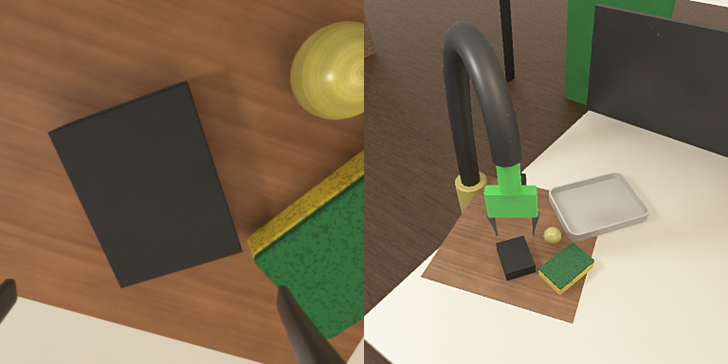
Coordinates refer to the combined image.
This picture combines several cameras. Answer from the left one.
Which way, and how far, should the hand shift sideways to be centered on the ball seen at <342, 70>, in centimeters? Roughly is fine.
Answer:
right by 7 cm
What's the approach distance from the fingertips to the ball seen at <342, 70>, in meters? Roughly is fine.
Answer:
0.06 m
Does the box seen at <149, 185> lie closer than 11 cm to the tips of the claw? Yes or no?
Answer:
yes
